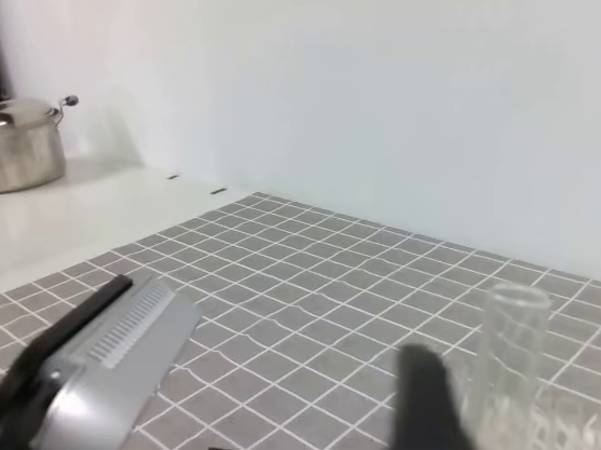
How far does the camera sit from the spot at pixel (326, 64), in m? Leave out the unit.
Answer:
0.897
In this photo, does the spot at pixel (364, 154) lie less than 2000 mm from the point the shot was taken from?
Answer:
Yes.
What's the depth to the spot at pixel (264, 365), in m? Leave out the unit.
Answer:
0.615
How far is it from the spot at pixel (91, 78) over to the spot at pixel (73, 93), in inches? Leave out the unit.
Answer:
3.6
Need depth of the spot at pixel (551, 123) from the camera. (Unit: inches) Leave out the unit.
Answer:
28.0
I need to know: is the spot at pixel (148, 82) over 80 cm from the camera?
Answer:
Yes.
